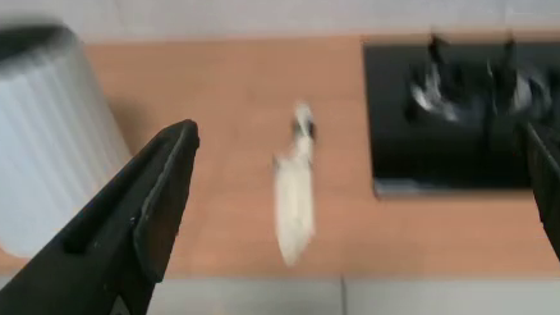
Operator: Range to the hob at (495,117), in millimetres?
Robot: 565 millimetres
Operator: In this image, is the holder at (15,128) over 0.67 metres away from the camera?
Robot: no
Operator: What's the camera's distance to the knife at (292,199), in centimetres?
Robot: 47.7 centimetres
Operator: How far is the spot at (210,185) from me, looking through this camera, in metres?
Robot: 0.524 metres
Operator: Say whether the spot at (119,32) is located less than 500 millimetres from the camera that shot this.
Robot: no
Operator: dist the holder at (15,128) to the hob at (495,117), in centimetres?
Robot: 56.4 centimetres
